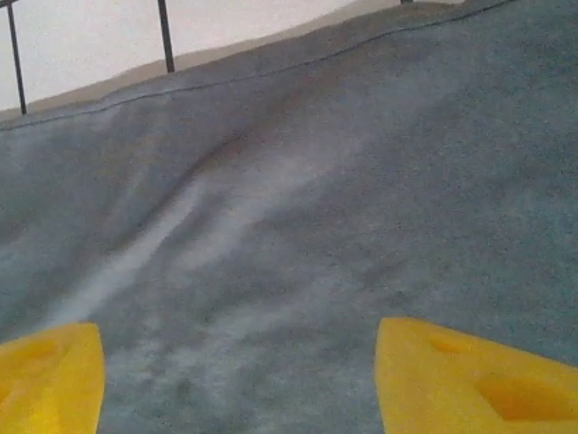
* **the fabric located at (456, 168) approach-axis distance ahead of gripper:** 8 centimetres
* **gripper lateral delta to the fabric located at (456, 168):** 7 centimetres to the right
